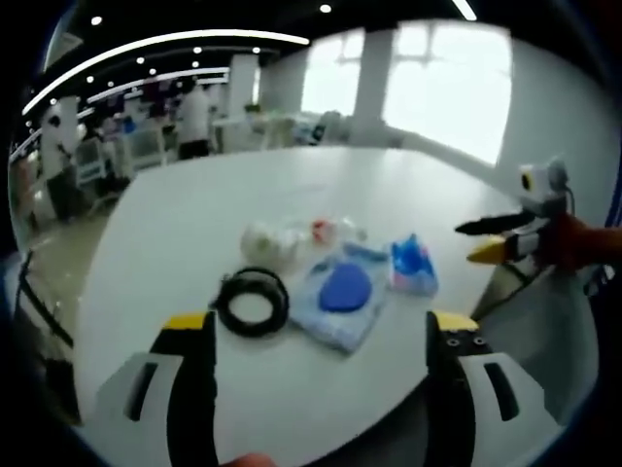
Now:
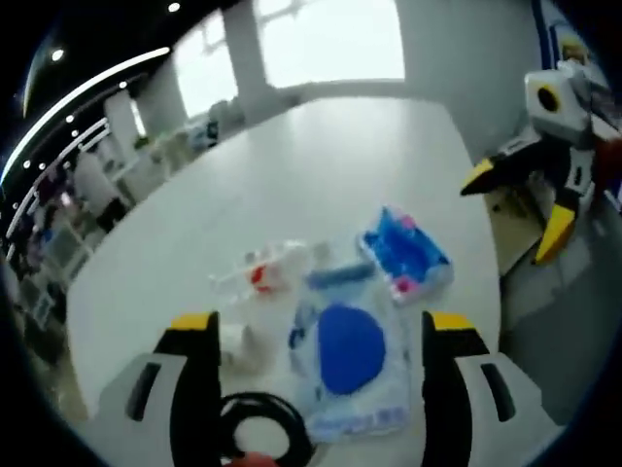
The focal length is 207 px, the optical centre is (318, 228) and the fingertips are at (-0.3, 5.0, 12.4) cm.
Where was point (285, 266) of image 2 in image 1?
[336, 231]
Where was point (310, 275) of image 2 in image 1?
[348, 243]
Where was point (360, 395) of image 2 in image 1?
[334, 314]
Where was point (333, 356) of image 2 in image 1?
[334, 286]
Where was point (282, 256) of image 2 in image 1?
[338, 223]
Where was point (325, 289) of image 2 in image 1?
[351, 255]
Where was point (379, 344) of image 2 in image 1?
[364, 295]
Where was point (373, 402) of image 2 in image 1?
[340, 322]
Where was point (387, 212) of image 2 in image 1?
[413, 237]
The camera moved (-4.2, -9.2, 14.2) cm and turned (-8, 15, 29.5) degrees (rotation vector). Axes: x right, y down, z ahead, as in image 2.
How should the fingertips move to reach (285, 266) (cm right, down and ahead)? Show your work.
Match in image 1: (336, 231)
Lens distortion: small
Corrected for the turn = (336, 231) rotated by (8, -15, -29.5) degrees = (275, 207)
Disparity in y = 207 − 266 = -59 px
Pixels from centre = 207 − 228 = -21 px
Depth = (focal length × move down − pixels from centre × move ahead) / disparity = (207 × (-9.2) − (-21) × 14.2) / (-59) = (-1904.4 − (-298.2)) / (-59) = -1606.2 / (-59) = 27.2 cm
Right of the camera = (x − centre x) × depth / focal length = (285 − 318) × 27.2 / 207 = -4.3 cm
Down from the camera = (y − centre y) × depth / focal length = (266 − 228) × 27.2 / 207 = 5.0 cm
From the fingertips = (right, down, depth) − fingertips = (-4.3, 5.0, 27.2) − (-0.3, 5.0, 12.4) = (-4.0, 0.0, 14.8) cm
Between the fingers? no
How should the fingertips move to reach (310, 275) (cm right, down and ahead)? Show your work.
Match in image 1: (348, 243)
Lens distortion: small
Corrected for the turn = (348, 243) rotated by (8, -15, -29.5) degrees = (292, 212)
Disparity in y = 212 − 275 = -63 px
Pixels from centre = 212 − 228 = -16 px
Depth = (focal length × move down − pixels from centre × move ahead) / disparity = (207 × (-9.2) − (-16) × 14.2) / (-63) = (-1904.4 − (-227.2)) / (-63) = -1677.2 / (-63) = 26.6 cm
Right of the camera ≈ -1.0 cm
Down from the camera ≈ 6.2 cm
From the fingertips = (right, down, depth) − fingertips = (-1.0, 6.2, 26.6) − (-0.3, 5.0, 12.4) = (-0.7, 1.2, 14.2) cm
Between the fingers? no
